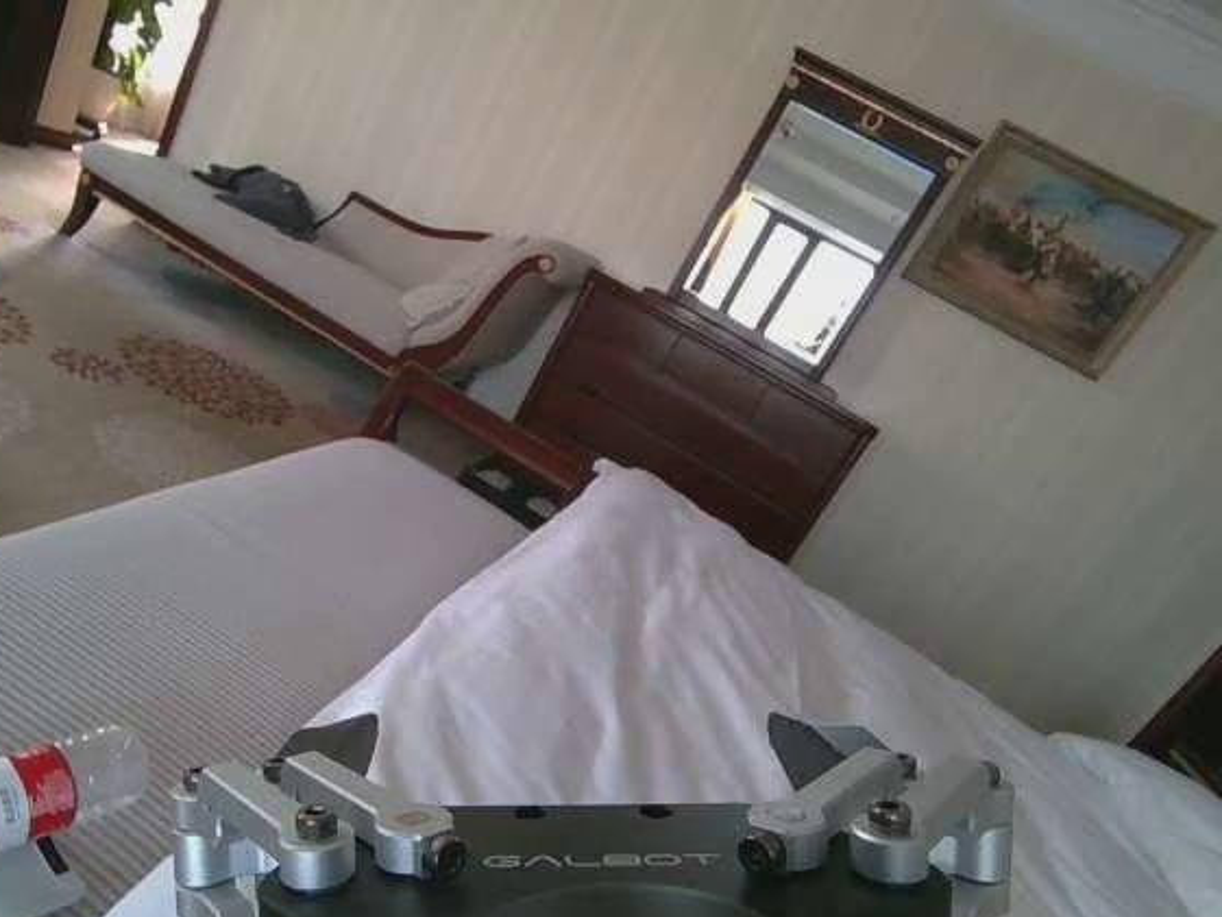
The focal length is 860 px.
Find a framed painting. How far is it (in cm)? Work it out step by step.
Position in the image: (1051, 249)
Opposite edges: (953, 194), (1154, 303)
Apparent size = √((1154 - 953)² + (303 - 194)²) = 229 px
Physical size ≈ 81.3 cm
Distance = focal length × physical size / apparent size = 860 × 81.3 / 229 = 305.3 cm
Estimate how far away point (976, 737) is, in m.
1.345
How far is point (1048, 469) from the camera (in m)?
3.287
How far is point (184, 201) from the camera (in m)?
3.243
